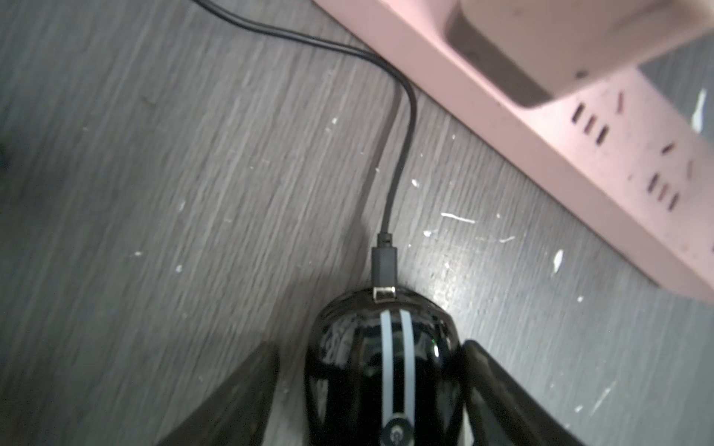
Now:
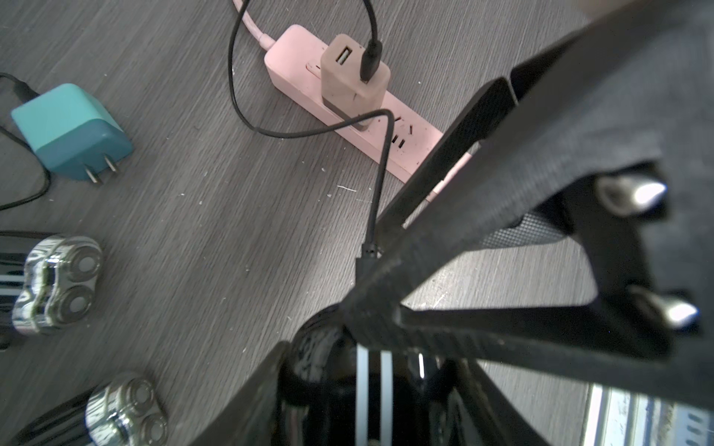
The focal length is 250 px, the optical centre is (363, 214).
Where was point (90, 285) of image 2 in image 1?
out of view
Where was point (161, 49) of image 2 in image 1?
out of view
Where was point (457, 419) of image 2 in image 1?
on the gripper
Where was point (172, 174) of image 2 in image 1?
[111, 204]
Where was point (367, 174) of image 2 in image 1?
[501, 183]
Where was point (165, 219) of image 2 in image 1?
[109, 305]
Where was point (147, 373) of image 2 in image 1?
out of view
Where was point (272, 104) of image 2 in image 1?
[313, 35]
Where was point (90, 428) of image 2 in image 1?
out of view
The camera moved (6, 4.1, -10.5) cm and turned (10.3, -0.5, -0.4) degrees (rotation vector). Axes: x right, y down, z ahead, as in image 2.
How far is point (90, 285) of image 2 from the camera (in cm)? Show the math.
Match in image 1: out of view, so can't triangulate
Depth ≈ 16.3 cm
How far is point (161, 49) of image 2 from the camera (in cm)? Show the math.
Match in image 1: out of view, so can't triangulate
Depth ≈ 20.5 cm
